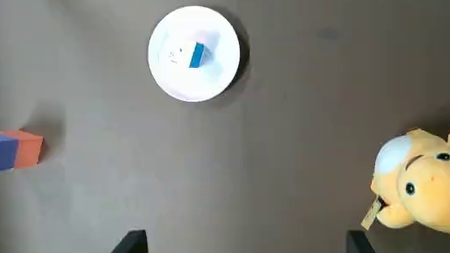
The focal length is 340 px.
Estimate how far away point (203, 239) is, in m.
0.68
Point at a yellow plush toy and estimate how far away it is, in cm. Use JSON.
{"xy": [426, 183], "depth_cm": 42.9}
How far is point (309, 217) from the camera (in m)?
0.66
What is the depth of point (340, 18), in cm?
63.6
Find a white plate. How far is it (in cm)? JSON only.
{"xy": [187, 84], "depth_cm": 66.5}
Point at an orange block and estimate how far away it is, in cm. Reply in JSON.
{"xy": [30, 143], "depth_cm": 68.4}
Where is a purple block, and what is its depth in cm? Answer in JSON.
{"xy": [3, 147], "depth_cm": 62.5}
